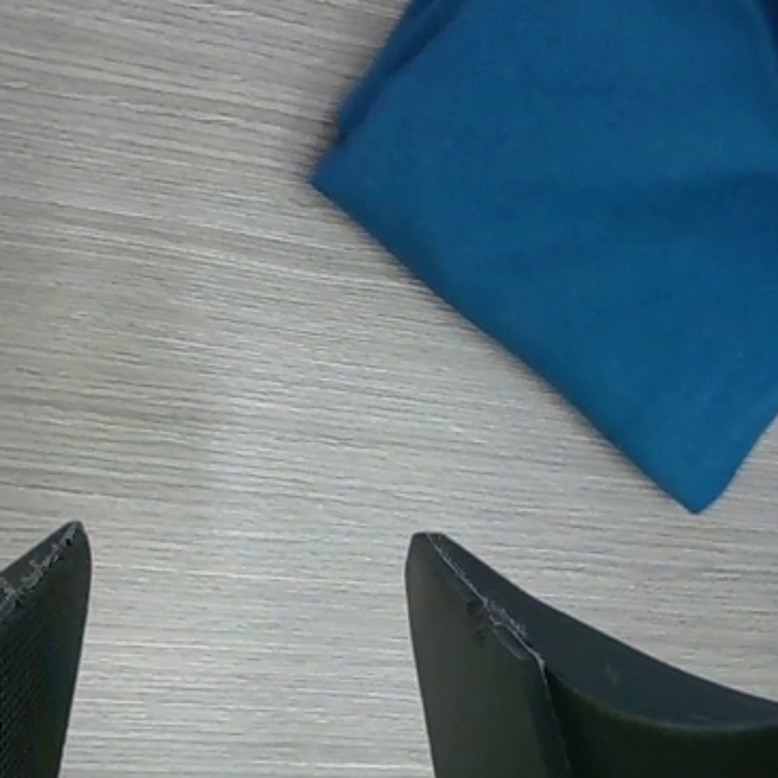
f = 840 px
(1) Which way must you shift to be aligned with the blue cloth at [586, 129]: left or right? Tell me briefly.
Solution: To center on the blue cloth at [586, 129], the arm must translate right.
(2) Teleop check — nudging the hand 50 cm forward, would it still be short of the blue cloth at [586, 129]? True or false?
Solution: False.
